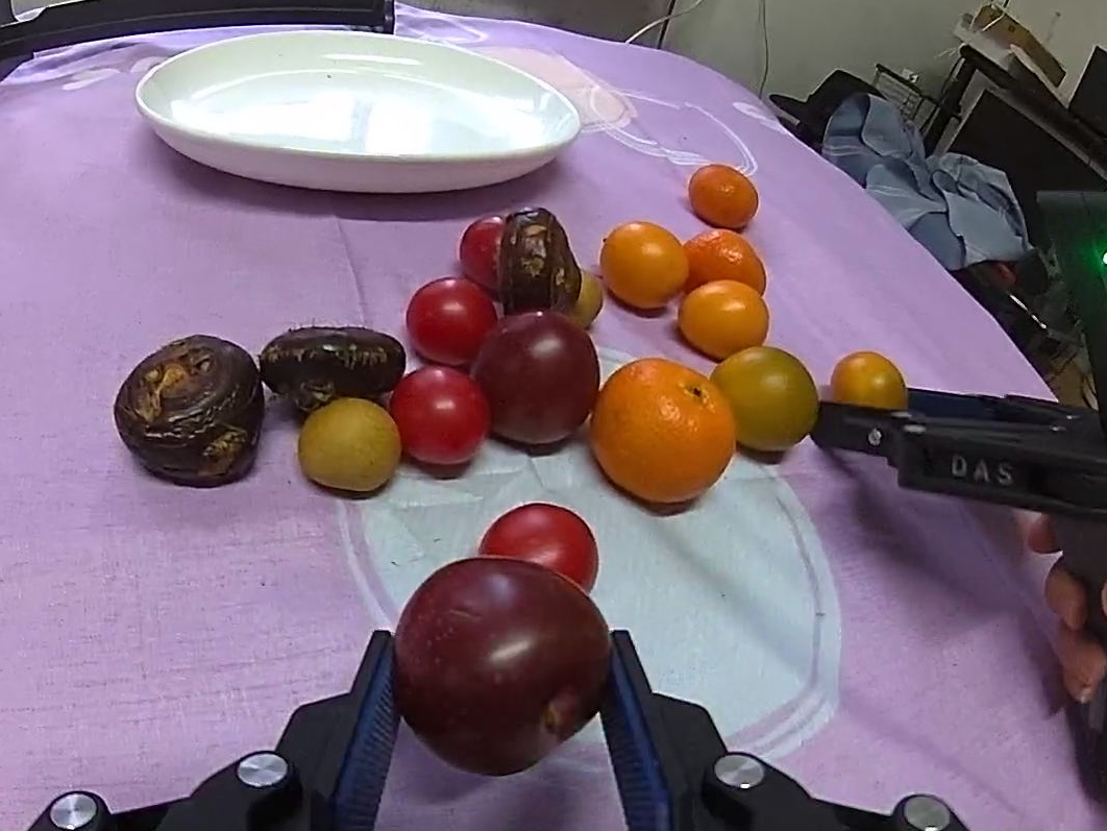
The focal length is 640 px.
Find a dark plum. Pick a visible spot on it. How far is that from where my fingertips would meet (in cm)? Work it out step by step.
Where the fingertips would meet: pixel (497, 659), depth ~ 13.1 cm
Dark plum: pixel (500, 667), depth ~ 9.9 cm
Ahead = object depth - fingertip depth = 9.9 - 13.1 = -3.2 cm
Right of the fingertips ~ 0.1 cm
Down from the fingertips ~ -0.7 cm
Distance = sqrt(ahead**2 + right**2 + down**2) = sqrt((-3.2)**2 + 0.1**2 + (-0.7)**2) = 3.3 cm
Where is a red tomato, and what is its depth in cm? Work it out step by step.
Position in the image: (542, 539)
Edge pixels: (493, 521), (598, 557)
Size in pixels = sqrt((598 - 493)**2 + (557 - 521)**2) = 111 px
Actual size ~ 2.7 cm
Depth = focal length * actual size / size in pixels = 640 * 2.7 / 111 = 15.6 cm
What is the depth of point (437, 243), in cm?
26.1
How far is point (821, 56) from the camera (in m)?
1.091
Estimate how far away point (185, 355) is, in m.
0.162
